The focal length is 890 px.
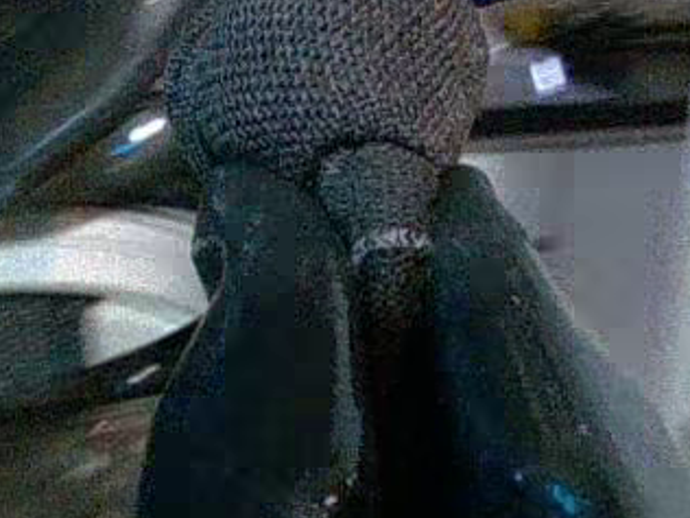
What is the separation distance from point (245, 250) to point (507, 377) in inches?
0.98

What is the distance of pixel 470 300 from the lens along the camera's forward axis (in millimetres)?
70

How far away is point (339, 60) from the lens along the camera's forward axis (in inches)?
3.36

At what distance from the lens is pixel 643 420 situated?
6.6 cm

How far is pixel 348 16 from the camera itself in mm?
87

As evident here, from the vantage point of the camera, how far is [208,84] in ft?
0.298

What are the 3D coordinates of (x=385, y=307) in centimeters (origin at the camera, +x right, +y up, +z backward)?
(0.3, -0.4, -7.6)

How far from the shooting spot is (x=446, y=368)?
0.226 ft

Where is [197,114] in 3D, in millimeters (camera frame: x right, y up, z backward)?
(-16, 15, -92)

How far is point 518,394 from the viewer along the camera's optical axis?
0.063 m

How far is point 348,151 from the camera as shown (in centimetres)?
8.4

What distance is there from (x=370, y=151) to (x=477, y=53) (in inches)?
0.78

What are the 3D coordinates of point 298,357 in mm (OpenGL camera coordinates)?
(-4, -7, -64)

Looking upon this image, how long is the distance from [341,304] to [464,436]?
0.013 meters

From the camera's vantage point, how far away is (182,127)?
3.75 inches

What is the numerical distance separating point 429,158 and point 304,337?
0.029 meters

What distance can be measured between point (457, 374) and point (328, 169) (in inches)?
1.02
